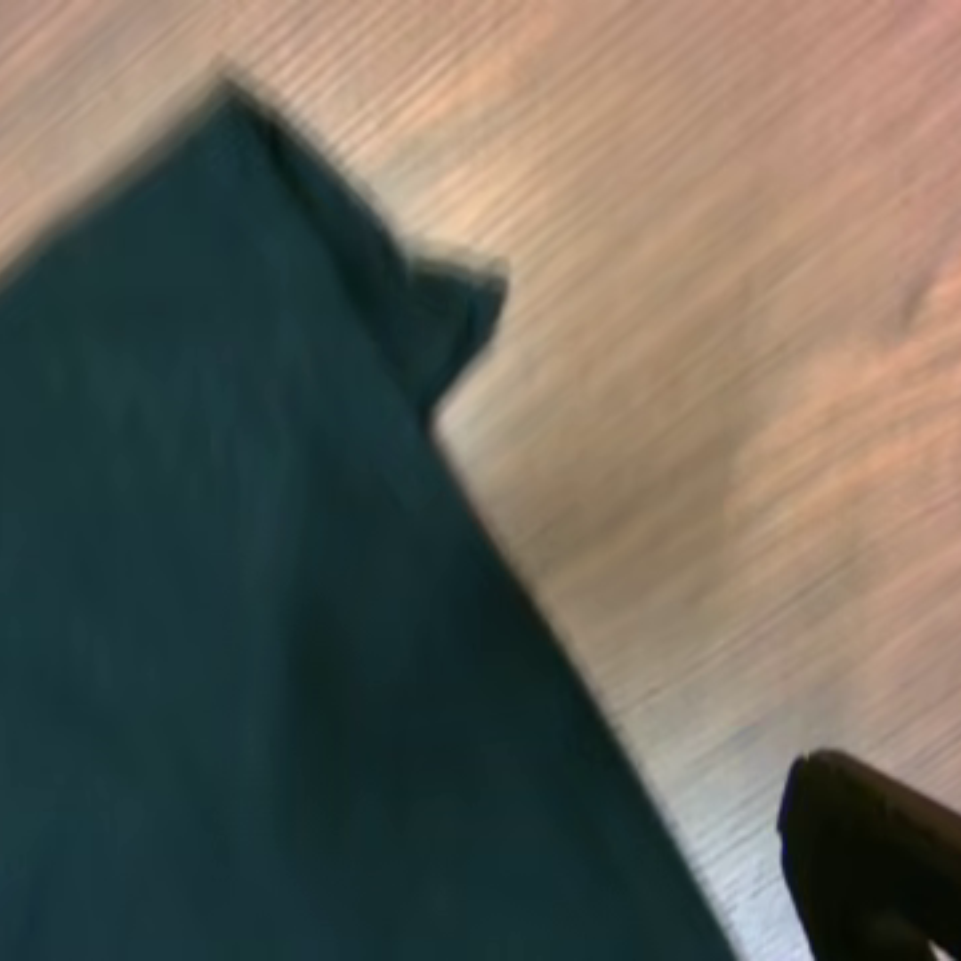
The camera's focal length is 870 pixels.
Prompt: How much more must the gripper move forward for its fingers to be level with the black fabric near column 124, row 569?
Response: 15.1 centimeters in the pointing direction.

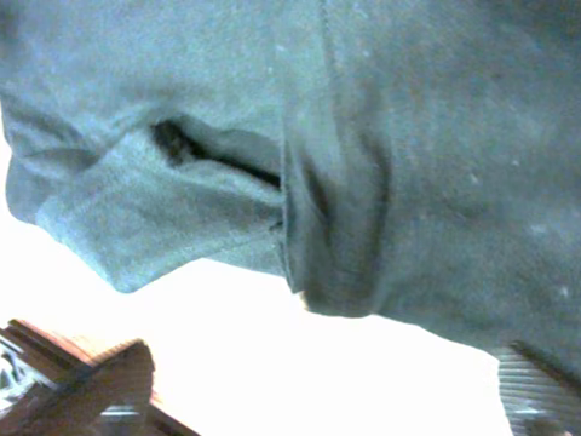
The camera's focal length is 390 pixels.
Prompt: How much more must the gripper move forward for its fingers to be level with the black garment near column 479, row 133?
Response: 7.2 centimeters in the pointing direction.

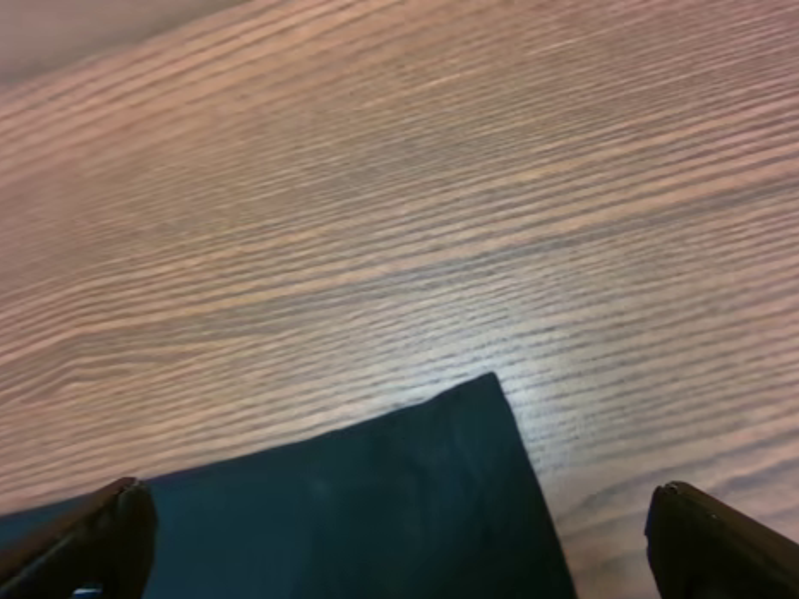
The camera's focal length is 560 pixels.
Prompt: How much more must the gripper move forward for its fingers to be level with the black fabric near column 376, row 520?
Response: 6.9 centimeters in the pointing direction.

